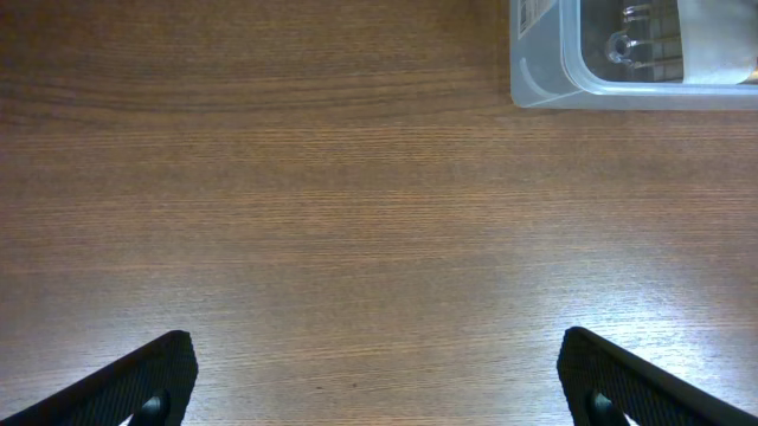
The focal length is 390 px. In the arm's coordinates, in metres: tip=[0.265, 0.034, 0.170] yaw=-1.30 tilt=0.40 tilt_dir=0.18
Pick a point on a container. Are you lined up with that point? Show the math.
Container: at (566, 76)
Where the gripper would land: (368, 247)
Offset right in the image ≈ 0.095 m
Offset up in the image ≈ 0.097 m
Image right, in the arm's axes = (cos(yaw), sin(yaw)) = (cos(-1.30), sin(-1.30)) = (0.267, -0.964)
Image up, in the arm's axes = (-sin(yaw), cos(yaw)) = (0.964, 0.267)
Move = offset right · image right + offset up · image up = 0.095 · (0.267, -0.964) + 0.097 · (0.964, 0.267) = (0.119, -0.066) m
New position = tip + move = (0.265, 0.034) + (0.119, -0.066) = (0.384, -0.032) m
Length of the move = √(0.119² + (-0.066)²) = 0.136 m
Lined up (within 0.02 m)? 0.136 ≥ 0.02, so no
